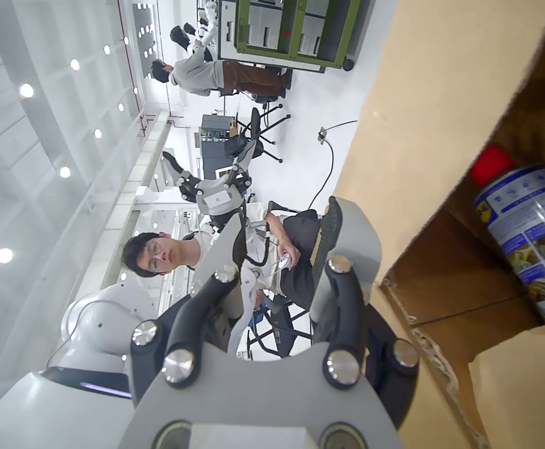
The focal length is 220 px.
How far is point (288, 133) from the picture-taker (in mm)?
2665

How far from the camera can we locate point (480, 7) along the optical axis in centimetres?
9.5

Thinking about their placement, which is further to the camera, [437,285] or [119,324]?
[119,324]

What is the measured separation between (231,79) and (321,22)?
4.232ft

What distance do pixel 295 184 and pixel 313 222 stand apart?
5.483 feet

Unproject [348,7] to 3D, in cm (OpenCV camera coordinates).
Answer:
(44.0, -125.4, 113.6)

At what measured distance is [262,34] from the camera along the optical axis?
4.594 ft

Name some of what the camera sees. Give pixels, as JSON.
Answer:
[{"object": "can", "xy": [524, 231]}]

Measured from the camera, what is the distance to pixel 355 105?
1.443 m

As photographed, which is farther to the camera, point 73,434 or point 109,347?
point 109,347

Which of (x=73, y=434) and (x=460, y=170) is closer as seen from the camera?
(x=460, y=170)

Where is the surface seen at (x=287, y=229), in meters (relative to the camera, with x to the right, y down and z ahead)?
(0.059, 0.023, 1.026)

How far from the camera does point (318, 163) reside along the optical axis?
199.4 centimetres

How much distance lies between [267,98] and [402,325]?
320.1 cm

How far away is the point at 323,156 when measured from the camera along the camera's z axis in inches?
75.31

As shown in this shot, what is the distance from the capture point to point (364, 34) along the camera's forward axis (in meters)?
1.253

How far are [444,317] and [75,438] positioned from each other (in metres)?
0.391

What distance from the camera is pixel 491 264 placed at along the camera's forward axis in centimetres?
22.4
